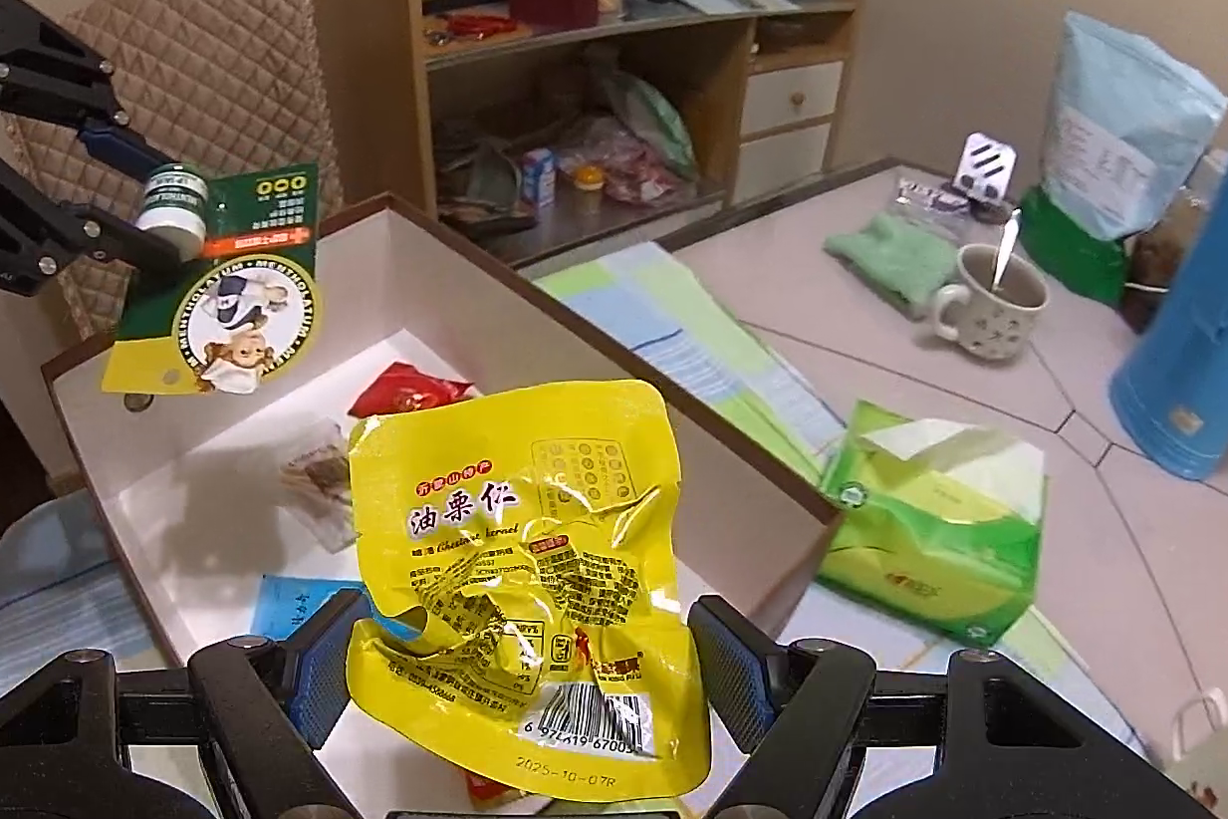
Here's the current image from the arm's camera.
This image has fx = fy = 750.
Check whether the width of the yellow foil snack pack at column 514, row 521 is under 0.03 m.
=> No.
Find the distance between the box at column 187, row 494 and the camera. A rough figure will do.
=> 0.44 m.
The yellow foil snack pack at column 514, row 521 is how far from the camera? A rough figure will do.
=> 0.15 m.
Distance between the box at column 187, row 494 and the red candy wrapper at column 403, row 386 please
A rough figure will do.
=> 0.16 m.
